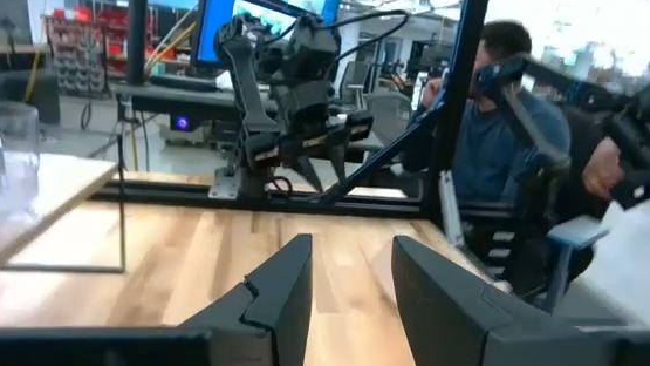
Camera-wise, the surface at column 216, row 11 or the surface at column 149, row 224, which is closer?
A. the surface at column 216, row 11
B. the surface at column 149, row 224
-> B
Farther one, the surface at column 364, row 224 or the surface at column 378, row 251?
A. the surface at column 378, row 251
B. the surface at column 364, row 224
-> B
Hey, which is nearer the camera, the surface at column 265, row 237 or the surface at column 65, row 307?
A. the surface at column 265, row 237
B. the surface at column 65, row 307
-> B
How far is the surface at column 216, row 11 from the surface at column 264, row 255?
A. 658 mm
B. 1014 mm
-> A
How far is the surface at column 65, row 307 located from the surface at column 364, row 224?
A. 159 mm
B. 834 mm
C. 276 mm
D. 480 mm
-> D
